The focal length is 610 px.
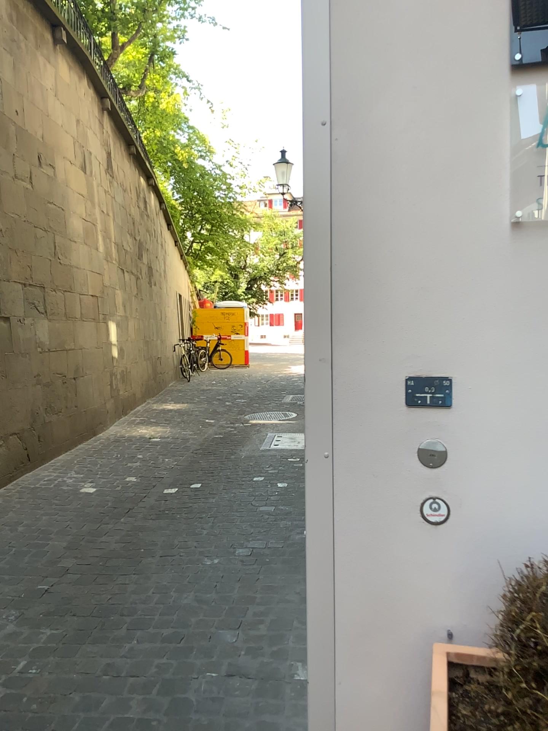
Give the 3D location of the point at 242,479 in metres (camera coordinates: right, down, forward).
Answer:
(-0.26, 0.92, 4.82)

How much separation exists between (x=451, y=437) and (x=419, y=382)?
15 centimetres

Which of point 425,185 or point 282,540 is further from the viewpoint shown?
point 282,540

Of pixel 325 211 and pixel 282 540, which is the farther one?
pixel 282 540

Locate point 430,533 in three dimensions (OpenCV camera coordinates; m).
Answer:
(0.38, 0.42, 1.50)

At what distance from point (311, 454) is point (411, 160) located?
77 centimetres

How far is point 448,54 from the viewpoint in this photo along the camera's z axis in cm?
142

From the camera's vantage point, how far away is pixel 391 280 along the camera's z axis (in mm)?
1492

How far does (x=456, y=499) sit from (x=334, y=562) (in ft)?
1.16

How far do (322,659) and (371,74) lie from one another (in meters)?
1.49

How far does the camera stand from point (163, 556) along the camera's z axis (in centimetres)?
331

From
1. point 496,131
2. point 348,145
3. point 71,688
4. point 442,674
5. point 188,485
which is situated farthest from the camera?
point 188,485

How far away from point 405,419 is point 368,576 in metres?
0.41

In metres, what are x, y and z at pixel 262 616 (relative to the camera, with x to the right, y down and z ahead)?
(-0.05, 1.08, 2.59)

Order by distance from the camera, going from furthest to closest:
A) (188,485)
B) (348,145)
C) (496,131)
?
(188,485) > (348,145) > (496,131)

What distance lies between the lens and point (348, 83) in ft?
4.90

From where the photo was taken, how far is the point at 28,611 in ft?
9.10

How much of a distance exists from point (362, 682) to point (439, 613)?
0.28 metres

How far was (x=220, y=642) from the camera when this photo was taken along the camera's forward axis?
2.42 meters

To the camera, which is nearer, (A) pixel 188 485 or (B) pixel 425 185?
(B) pixel 425 185

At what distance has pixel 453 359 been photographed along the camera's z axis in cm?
146

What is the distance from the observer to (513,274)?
4.64ft

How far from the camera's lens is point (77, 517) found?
4.03 m
